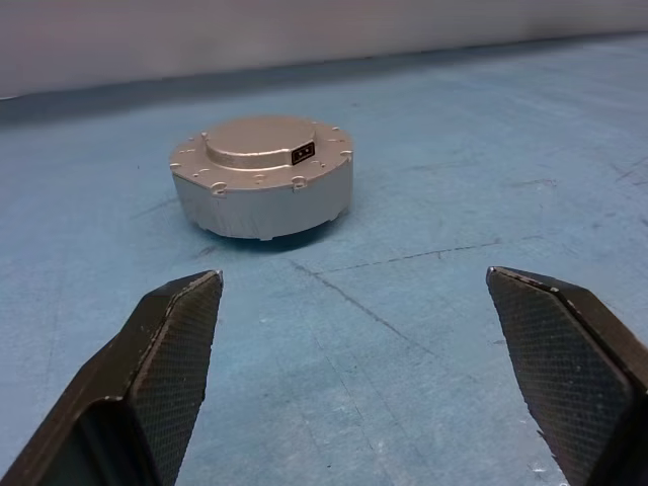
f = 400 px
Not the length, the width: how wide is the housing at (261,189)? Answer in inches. roughly 3.7 inches
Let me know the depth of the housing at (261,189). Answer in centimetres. Around 18.9 centimetres.
